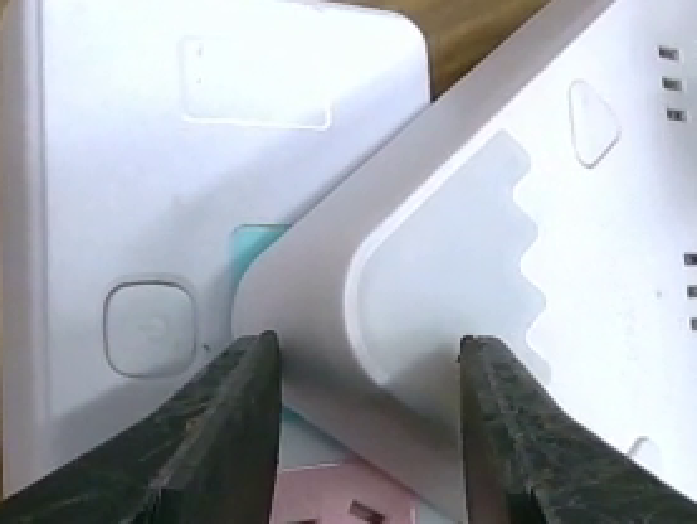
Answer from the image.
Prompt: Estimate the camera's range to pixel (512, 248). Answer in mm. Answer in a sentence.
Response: In camera coordinates, pixel (512, 248) has a depth of 160 millimetres.

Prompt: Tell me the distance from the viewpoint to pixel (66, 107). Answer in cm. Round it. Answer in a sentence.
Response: Pixel (66, 107) sits 16 centimetres from the camera.

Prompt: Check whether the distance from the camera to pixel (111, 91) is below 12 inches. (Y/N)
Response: Y

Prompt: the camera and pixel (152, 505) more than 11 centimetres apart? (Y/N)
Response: N

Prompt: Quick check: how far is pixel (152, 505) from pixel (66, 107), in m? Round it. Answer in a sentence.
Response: The actual distance between pixel (152, 505) and pixel (66, 107) is close to 0.09 metres.

